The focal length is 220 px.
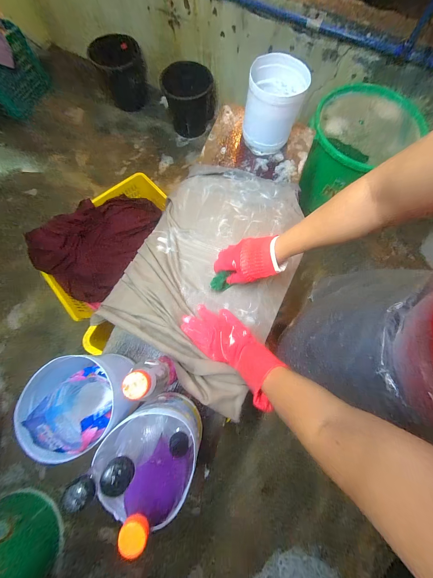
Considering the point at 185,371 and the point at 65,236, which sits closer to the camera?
the point at 185,371

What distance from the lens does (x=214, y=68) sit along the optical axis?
1.29m

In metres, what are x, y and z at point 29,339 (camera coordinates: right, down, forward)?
(-0.997, 0.268, 1.171)

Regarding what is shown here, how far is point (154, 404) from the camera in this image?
395 millimetres

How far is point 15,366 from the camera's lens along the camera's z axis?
1095mm

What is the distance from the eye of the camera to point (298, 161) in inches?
27.86

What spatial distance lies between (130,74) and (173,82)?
0.39 metres

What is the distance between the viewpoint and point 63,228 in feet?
3.08

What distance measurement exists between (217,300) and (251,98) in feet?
1.72

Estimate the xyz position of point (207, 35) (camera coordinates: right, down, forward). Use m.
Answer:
(-0.048, -1.364, 1.181)

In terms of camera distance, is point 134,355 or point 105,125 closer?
point 134,355

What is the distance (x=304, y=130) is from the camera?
72.8 centimetres

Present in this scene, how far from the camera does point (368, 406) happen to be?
385 mm

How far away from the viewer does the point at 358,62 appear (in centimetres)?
102.2

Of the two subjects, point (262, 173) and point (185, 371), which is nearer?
point (185, 371)

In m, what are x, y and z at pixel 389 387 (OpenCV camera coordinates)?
(0.287, 0.163, 0.364)

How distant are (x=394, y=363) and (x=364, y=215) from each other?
9.71 inches

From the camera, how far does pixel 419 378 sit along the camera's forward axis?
0.31m

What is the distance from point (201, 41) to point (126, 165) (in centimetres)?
78.8

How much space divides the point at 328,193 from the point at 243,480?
1459 mm

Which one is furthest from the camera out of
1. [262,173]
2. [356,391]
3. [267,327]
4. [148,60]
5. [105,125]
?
[105,125]

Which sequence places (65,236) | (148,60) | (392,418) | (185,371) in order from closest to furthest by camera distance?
(392,418), (185,371), (65,236), (148,60)

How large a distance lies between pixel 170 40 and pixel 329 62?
3.045 ft
